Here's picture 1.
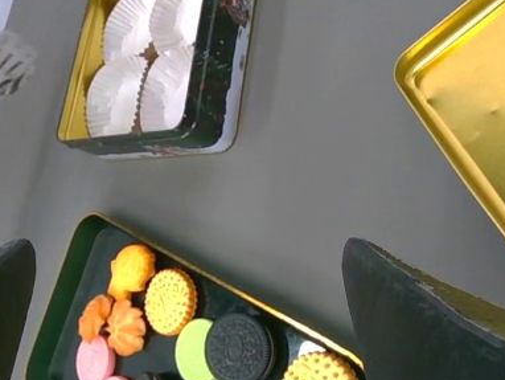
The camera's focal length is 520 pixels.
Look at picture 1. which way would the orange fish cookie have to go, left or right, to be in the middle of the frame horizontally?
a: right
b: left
a
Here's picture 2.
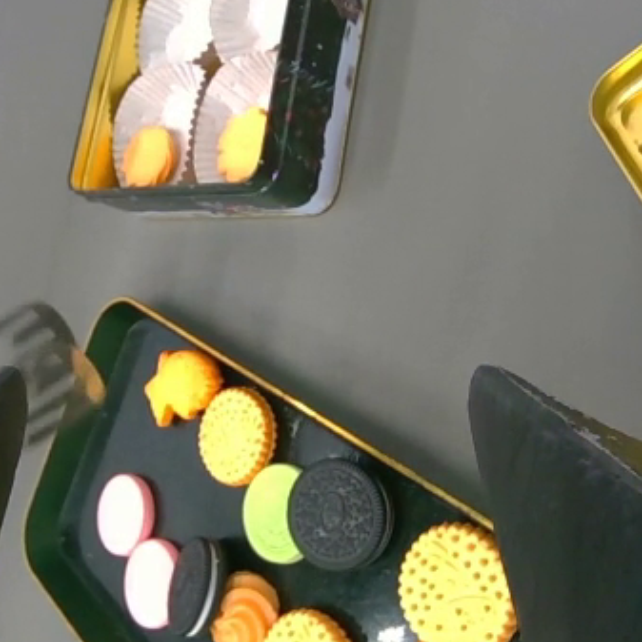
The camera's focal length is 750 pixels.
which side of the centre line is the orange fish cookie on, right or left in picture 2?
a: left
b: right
a
